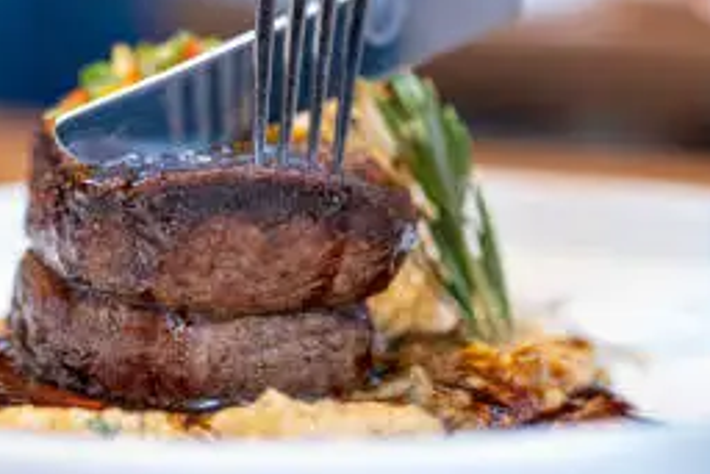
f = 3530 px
What is the depth value of the knife blade, in cm? Tell me briefly.
About 75.4 centimetres from the camera.

Let me check the distance from pixel <242, 253> to the green vegetable garnish at <447, 203>. Give it in cm. Tell me briefly.
roughly 8.6 centimetres

How far off is the green vegetable garnish from whoever took this picture, in cm? Tell me briefly.
Roughly 74.4 centimetres.

From the camera, how far is the grilled steak at <217, 228>, in cm? Tell me briefly.
It's roughly 66.9 centimetres from the lens.

Say the depth of pixel <655, 347>. Give it in cm. Tell me briefly.
About 71.6 centimetres.

Pixel <708, 336> is how far from the camera, in cm? Tell me briefly.
Close to 71.8 centimetres.

